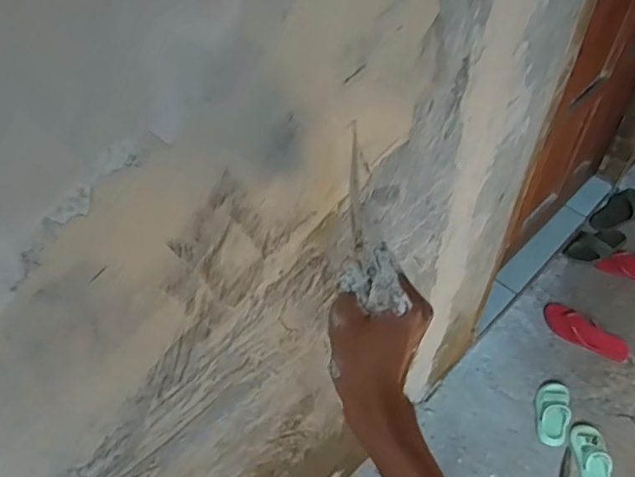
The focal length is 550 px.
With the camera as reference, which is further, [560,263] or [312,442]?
[560,263]

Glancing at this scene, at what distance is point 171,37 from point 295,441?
74.5 cm

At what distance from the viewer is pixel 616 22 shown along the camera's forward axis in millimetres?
1197

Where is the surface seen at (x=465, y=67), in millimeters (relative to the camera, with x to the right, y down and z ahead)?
(155, -178, 570)

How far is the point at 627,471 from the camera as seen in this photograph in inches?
56.32

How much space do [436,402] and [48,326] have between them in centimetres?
132.6

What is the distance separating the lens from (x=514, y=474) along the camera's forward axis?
143.9cm

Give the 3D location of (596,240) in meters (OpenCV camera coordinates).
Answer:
(0.910, 0.007, 1.773)

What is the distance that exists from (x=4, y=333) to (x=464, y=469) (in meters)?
1.369

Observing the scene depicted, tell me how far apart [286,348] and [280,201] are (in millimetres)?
240

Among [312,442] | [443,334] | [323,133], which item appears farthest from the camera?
[443,334]

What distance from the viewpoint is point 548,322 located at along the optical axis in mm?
1640

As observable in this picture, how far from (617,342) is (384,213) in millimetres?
1293

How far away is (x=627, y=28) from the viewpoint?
4.196ft

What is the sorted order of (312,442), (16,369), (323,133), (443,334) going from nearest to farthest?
(16,369), (323,133), (312,442), (443,334)

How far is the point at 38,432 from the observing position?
420 millimetres

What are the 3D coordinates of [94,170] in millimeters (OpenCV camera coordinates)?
(-129, -39, 316)

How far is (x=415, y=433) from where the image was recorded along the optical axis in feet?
1.277

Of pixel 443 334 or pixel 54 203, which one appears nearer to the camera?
pixel 54 203

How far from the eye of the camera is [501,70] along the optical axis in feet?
2.079

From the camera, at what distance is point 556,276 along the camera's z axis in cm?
172.0

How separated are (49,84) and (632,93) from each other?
69.24 inches

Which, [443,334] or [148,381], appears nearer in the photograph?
[148,381]
